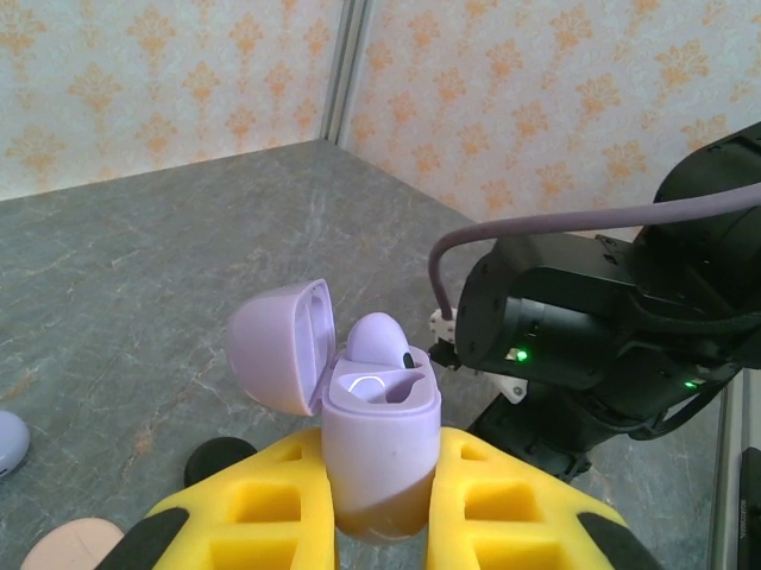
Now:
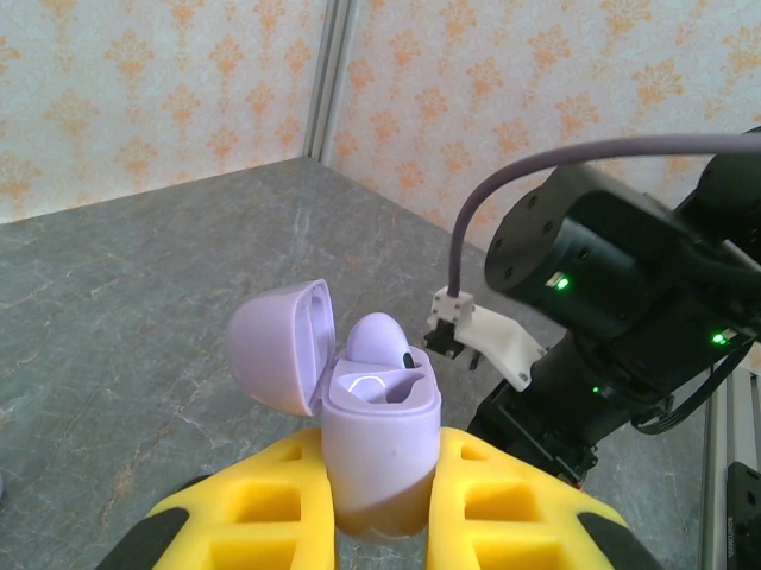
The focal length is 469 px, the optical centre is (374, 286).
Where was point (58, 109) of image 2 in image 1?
[82, 84]
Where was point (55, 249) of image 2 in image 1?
[77, 221]
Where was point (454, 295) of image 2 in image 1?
moved
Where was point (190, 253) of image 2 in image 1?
[208, 228]
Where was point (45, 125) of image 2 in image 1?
[69, 99]
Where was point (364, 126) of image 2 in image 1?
[381, 109]
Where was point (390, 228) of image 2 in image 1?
[406, 210]
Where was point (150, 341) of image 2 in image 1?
[169, 310]
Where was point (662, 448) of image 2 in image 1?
[676, 431]
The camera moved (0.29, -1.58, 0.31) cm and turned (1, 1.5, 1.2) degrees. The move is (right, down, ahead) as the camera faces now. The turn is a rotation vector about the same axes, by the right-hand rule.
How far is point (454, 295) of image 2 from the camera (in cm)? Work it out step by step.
Match in image 1: it moved, so can't triangulate
Depth by eye ≈ 28.1 cm
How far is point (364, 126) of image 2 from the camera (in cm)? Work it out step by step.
Match in image 1: (381, 109)
Lens distortion: small
With the camera's turn undone = (381, 109) rotated by (-1, -1.5, -1.2) degrees = (365, 118)
Shift in y = 118 - 126 = -8 px, too small to triangulate
Depth by eye ≈ 82.1 cm
